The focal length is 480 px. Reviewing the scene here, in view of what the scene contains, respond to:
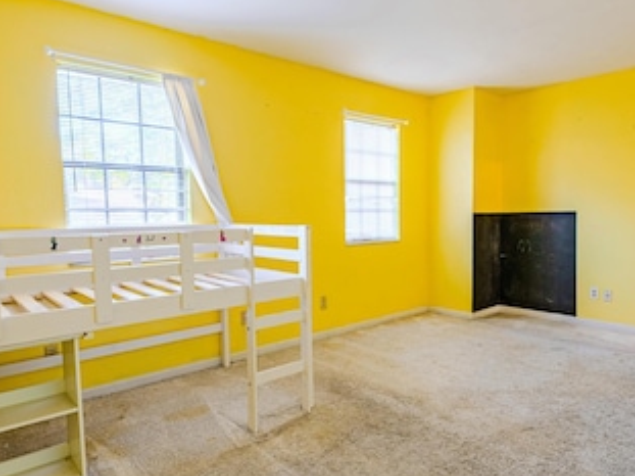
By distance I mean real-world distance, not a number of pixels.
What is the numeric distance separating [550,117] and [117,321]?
4.59 meters

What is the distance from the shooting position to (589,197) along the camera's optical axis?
4644 mm

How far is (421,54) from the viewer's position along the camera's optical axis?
3.92m

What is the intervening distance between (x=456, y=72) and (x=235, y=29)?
6.89 feet

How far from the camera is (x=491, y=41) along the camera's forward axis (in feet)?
11.9

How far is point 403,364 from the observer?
143 inches

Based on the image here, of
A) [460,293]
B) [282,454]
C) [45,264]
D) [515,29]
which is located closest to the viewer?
[282,454]

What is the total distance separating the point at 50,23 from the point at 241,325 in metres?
2.37

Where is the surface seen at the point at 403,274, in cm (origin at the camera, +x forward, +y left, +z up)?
(521, -95, -41)

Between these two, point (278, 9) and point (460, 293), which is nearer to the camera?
point (278, 9)

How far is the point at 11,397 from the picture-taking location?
217 centimetres

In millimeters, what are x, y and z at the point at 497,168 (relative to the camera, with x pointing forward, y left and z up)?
(5324, -2021, 763)

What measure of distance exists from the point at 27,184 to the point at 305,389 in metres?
2.01

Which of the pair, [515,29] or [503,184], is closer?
[515,29]

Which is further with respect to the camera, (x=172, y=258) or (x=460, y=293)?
(x=460, y=293)

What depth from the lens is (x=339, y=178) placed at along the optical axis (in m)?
4.59

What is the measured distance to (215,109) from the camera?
3.70 m

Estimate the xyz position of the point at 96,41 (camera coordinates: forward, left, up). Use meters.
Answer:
(3.15, 1.37, 1.22)

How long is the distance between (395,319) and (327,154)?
6.18 feet

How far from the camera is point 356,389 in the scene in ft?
10.4

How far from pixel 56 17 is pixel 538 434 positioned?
362cm

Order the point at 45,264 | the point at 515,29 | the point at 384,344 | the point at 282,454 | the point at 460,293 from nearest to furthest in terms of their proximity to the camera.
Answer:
the point at 282,454 < the point at 45,264 < the point at 515,29 < the point at 384,344 < the point at 460,293

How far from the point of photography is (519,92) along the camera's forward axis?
5.17 m
